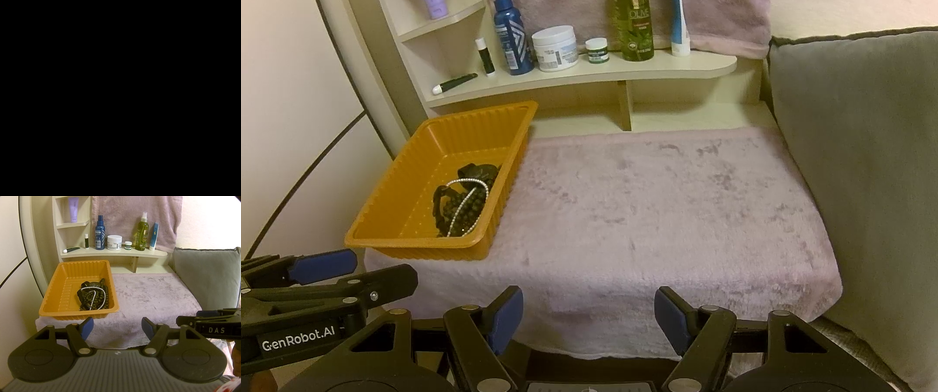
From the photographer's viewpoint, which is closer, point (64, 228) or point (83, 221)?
point (83, 221)

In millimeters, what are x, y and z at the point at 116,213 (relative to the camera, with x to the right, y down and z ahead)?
(-7, -327, 389)

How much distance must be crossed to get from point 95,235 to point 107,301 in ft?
1.006

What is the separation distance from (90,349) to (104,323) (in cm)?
25.7

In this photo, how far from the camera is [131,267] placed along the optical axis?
53.6 cm

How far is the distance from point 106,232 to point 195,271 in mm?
429

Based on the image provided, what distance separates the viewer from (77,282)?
0.430m

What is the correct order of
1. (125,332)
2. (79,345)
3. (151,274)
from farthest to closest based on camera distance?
(151,274) → (125,332) → (79,345)

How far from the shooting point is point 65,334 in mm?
82

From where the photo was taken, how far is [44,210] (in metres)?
0.324

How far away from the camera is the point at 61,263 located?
40.8cm

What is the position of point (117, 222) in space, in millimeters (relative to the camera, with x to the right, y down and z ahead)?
(-2, -294, 417)

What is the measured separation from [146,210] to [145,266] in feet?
0.951

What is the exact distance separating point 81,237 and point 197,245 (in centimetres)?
69.8

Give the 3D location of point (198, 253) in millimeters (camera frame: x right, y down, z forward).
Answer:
(371, -174, 391)

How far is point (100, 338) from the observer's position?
0.339 meters

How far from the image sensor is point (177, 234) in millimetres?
500

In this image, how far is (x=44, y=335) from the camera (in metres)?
0.073

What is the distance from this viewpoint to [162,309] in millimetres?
352

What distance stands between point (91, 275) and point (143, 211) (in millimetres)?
367

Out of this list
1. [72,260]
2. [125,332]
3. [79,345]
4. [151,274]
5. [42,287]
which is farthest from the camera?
[42,287]

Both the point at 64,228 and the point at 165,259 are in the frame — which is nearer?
the point at 64,228

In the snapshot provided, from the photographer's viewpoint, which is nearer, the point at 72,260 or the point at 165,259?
the point at 72,260
